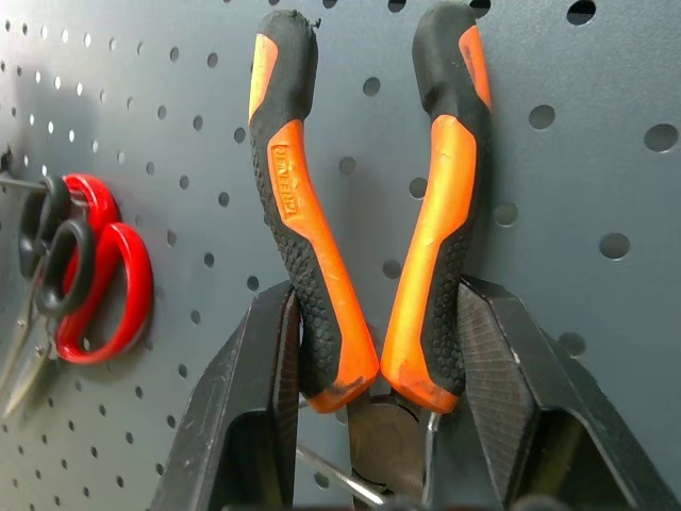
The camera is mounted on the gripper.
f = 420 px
The range from the camera to point 575,235 is 9.7 centimeters.
The distance of point 283,144 from point 525,280 is about 6.6 centimeters.
The distance between the camera and point 621,314 comes out to 9.2 centimeters.
Point 311,265 has a depth from the camera of 8.8 centimeters.
The segment joining point 621,314 and point 575,235 has a length of 2.0 centimeters.
The Euclidean distance from point 419,374 to point 311,265 measures 3.1 centimeters.
